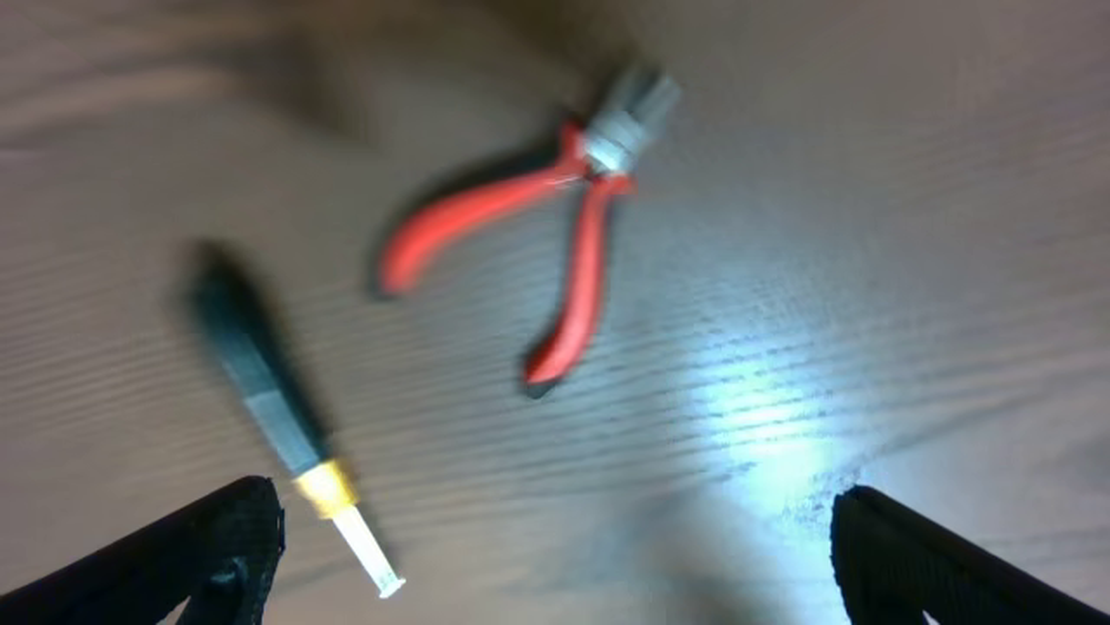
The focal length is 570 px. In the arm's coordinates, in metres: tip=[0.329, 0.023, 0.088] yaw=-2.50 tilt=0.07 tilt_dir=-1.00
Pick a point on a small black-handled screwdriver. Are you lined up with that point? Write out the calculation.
Small black-handled screwdriver: pixel (236, 328)
Where the gripper would land: (555, 298)
Offset right in the image ~ -0.103 m
Offset up in the image ~ -0.006 m
Image right, in the arm's axes = (cos(yaw), sin(yaw)) = (cos(-2.50), sin(-2.50)) = (-0.801, -0.598)
Image up, in the arm's axes = (-sin(yaw), cos(yaw)) = (0.598, -0.801)
Move = offset right * image right + offset up * image up = -0.103 * (-0.801, -0.598) + (-0.006) * (0.598, -0.801) = (0.079, 0.066) m
Target = tip + move = (0.329, 0.023) + (0.079, 0.066) = (0.408, 0.089) m
Distance to move = sqrt(0.079**2 + 0.066**2) = 0.103 m
Lined up (within 0.02 m)? 0.103 >= 0.02, so no
